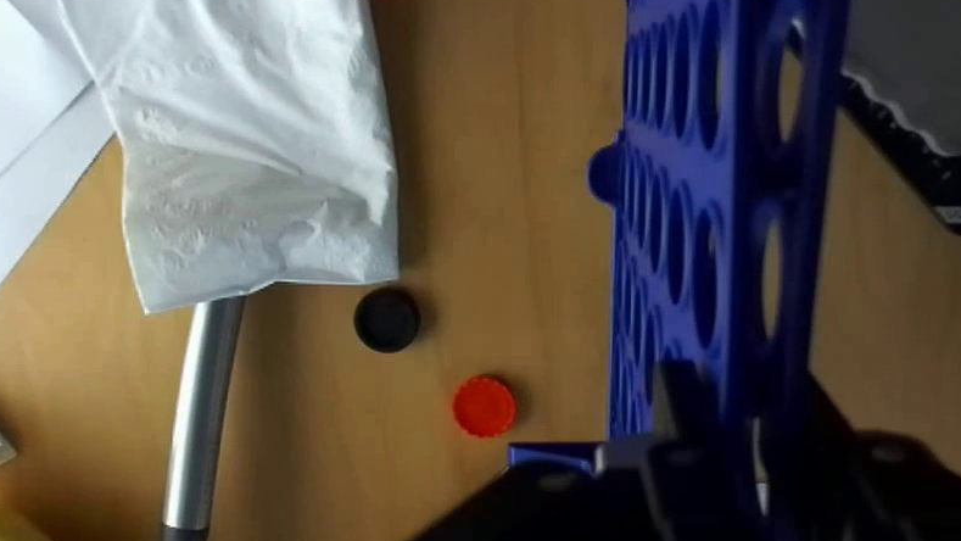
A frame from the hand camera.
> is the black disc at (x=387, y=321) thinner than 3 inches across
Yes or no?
Yes.
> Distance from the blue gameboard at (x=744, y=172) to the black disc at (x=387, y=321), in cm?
~31 centimeters.
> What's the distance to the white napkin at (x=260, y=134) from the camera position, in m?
~0.40 meters.
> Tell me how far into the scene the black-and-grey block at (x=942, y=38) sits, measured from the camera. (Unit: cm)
~35 centimeters.
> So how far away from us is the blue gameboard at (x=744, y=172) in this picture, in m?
~0.13 meters.
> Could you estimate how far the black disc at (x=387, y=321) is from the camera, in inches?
~16 inches.
